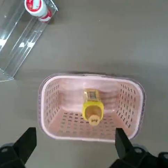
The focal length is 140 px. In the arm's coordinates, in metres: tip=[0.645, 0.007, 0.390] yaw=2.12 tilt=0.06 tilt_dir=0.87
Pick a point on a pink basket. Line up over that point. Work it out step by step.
Pink basket: at (130, 102)
Where the gripper would land: (81, 80)
Offset right in the image: about 0.160 m
Offset up in the image: about -0.055 m
Image right, in the arm's axes = (cos(yaw), sin(yaw)) = (cos(2.12), sin(2.12)) = (-0.522, 0.853)
Image up, in the arm's axes = (-sin(yaw), cos(yaw)) = (-0.853, -0.522)
Move = offset right * image right + offset up * image up = 0.160 * (-0.522, 0.853) + (-0.055) * (-0.853, -0.522) = (-0.037, 0.165) m
Goal = tip + move = (0.645, 0.007) + (-0.037, 0.165) = (0.608, 0.172) m
Length of the move = sqrt((-0.037)^2 + 0.165^2) = 0.169 m
Lined up to begin with (within 0.02 m)? 0.169 >= 0.02, so no
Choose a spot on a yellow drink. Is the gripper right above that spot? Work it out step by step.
Yellow drink: at (92, 106)
Where the gripper would land: (81, 80)
Offset right in the image: about 0.033 m
Offset up in the image: about -0.047 m
Image right, in the arm's axes = (cos(yaw), sin(yaw)) = (cos(2.12), sin(2.12)) = (-0.522, 0.853)
Image up, in the arm's axes = (-sin(yaw), cos(yaw)) = (-0.853, -0.522)
Move = offset right * image right + offset up * image up = 0.033 * (-0.522, 0.853) + (-0.047) * (-0.853, -0.522) = (0.023, 0.053) m
Goal = tip + move = (0.645, 0.007) + (0.023, 0.053) = (0.668, 0.060) m
Length of the move = sqrt(0.023^2 + 0.053^2) = 0.058 m
Lined up (within 0.02 m)? 0.058 >= 0.02, so no
